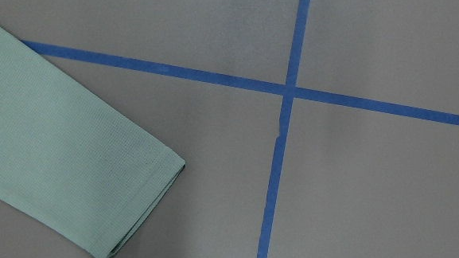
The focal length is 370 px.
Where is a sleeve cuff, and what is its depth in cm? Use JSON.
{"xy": [138, 205], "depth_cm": 34.8}
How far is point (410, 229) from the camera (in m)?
0.365
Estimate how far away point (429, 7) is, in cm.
35.3
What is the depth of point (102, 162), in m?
0.346
